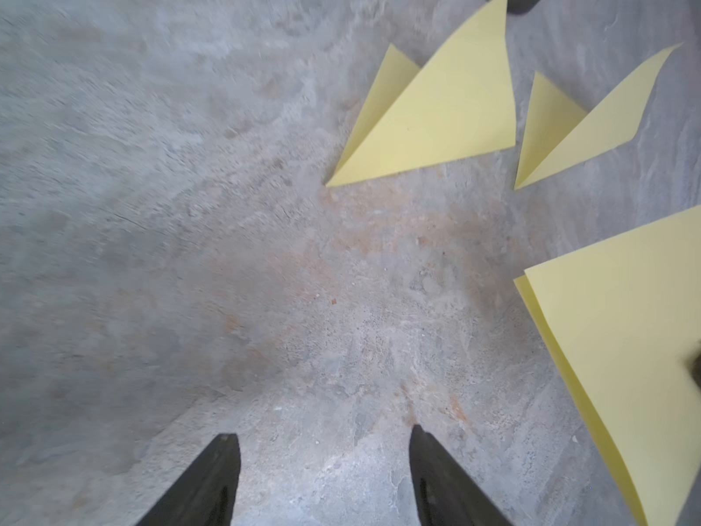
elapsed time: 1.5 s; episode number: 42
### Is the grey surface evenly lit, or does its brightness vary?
Its brightness varies, with some areas paler and others in soft shadow.

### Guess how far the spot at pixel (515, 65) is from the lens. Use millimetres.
301

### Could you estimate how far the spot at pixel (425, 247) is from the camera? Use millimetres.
224

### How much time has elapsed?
1.5 s

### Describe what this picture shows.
Folded pieces of yellow paper sit on a mottled grey surface, with two dark gripper fingers reaching in from the bottom edge.

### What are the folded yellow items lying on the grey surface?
They look like folded pieces of yellow paper.

